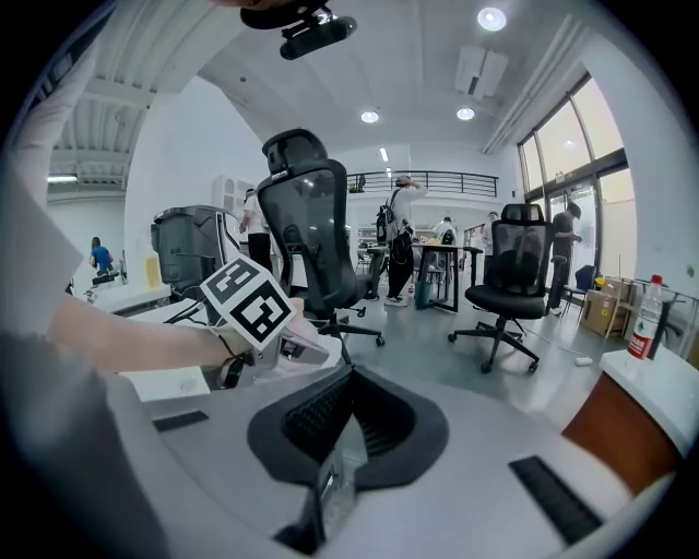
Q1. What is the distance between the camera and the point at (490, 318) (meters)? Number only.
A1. 1.532

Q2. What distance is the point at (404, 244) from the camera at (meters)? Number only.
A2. 1.807

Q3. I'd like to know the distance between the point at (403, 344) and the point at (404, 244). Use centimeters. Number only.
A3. 114.1

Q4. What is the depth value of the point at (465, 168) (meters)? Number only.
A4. 4.344

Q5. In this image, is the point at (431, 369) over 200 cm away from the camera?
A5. No.

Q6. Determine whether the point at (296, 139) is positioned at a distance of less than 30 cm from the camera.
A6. No.

